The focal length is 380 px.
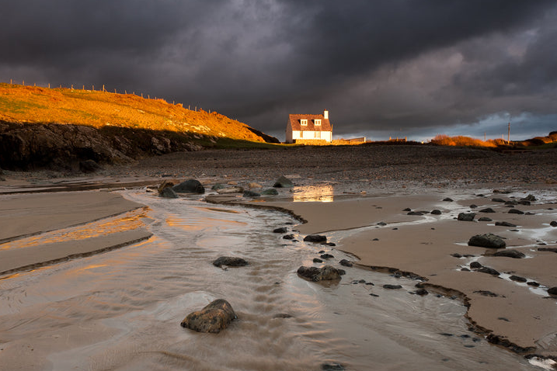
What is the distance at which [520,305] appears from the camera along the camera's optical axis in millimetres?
4848

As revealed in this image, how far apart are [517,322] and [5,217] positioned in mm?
11494

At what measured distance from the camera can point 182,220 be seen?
10330mm

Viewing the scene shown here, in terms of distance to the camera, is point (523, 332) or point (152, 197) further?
point (152, 197)

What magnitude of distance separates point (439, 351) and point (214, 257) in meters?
3.94

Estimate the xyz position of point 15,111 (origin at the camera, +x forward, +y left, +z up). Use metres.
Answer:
(32.77, 26.15, 7.27)

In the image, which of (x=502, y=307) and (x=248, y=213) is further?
(x=248, y=213)

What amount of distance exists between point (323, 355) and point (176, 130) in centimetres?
5437

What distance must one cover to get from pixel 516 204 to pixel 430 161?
61.7ft

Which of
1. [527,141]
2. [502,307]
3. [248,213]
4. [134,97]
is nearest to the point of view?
[502,307]

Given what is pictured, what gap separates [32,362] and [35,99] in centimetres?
4963

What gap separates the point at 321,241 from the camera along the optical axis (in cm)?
794

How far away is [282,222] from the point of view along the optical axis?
10.3 metres

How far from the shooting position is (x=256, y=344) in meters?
3.74

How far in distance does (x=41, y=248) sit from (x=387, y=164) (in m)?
27.3

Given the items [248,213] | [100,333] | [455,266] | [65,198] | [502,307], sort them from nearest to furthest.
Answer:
[100,333] < [502,307] < [455,266] < [248,213] < [65,198]

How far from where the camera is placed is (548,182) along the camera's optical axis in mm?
19288

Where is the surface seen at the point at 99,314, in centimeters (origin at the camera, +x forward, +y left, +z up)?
(408, 216, -154)

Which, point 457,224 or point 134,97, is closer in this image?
point 457,224

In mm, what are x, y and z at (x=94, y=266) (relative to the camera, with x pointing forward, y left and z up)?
(5841, 3185, -1385)

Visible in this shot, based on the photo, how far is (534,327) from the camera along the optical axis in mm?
4313

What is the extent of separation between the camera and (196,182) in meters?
18.3

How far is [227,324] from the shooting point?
13.3ft
